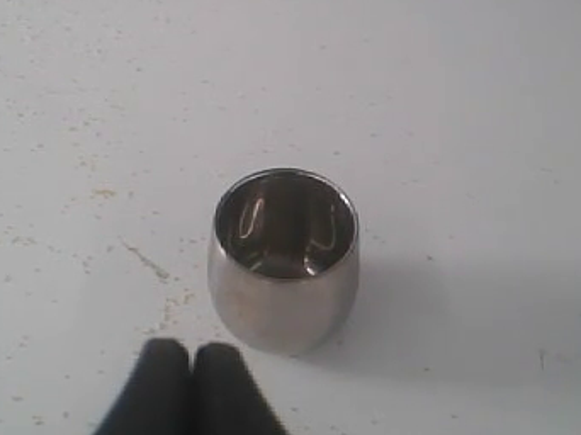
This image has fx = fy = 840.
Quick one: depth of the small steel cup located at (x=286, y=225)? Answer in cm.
44.0
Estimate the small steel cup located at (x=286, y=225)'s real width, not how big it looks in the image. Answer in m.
0.070
